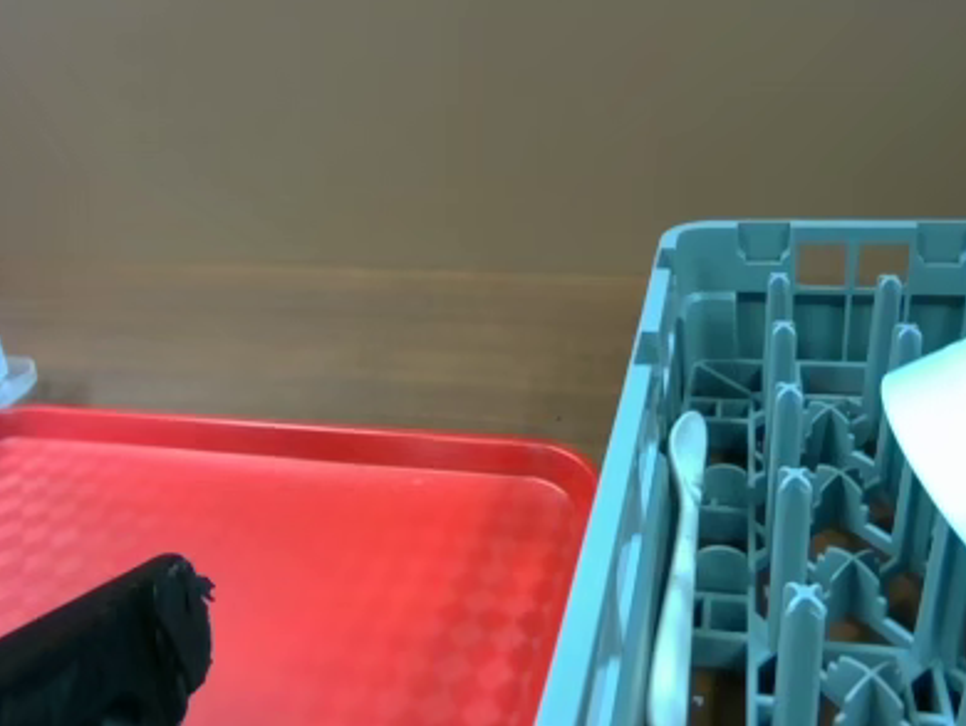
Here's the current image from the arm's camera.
In which direction and by how much should the end effector translate sideways to align with the red tray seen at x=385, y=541? Measure in inches. Answer: Left 3.8 in
With respect to the gripper, is the white spoon seen at x=687, y=437 located on the left or on the right? Answer: Right
In the approach direction, what's the distance between the fingertips and the red tray? Measure in inches. Answer: 9.0 in
By how much should the gripper move forward to bring its tips level with the white spoon seen at x=687, y=437? Measure in inches. Answer: 9.5 in
